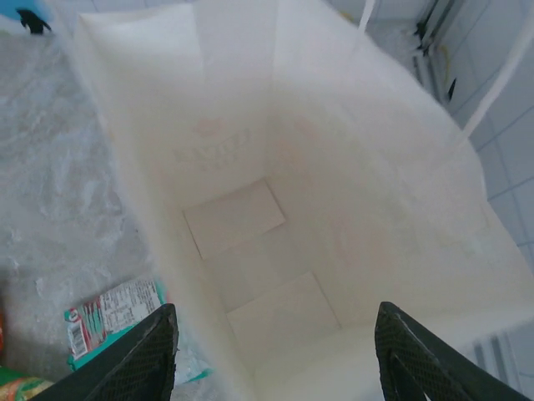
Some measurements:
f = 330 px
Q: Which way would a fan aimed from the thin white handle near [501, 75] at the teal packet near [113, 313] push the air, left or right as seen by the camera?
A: Left
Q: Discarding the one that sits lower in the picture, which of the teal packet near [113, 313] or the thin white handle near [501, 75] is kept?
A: The thin white handle
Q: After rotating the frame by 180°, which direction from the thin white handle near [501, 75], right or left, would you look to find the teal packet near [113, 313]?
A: Right
